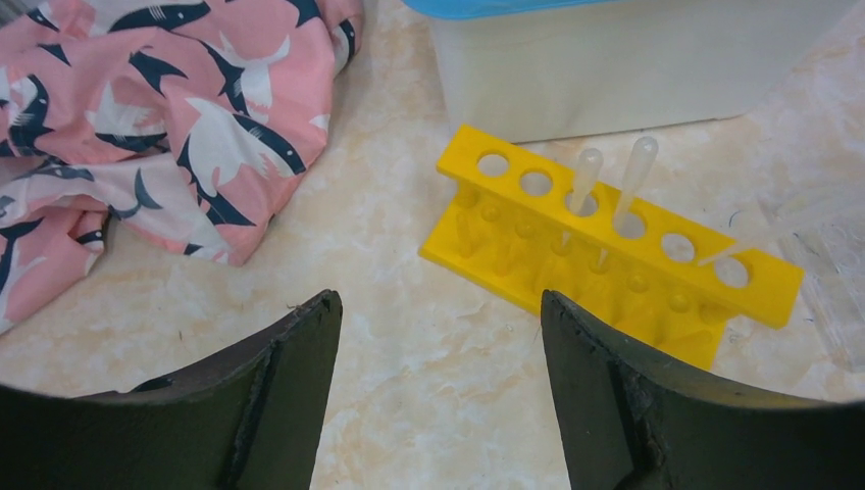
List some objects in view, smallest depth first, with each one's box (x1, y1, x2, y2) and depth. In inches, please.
white plastic container: [404, 0, 858, 142], 12.1 in
pink patterned cloth: [0, 0, 362, 333], 14.0 in
yellow test tube rack: [420, 127, 804, 370], 14.2 in

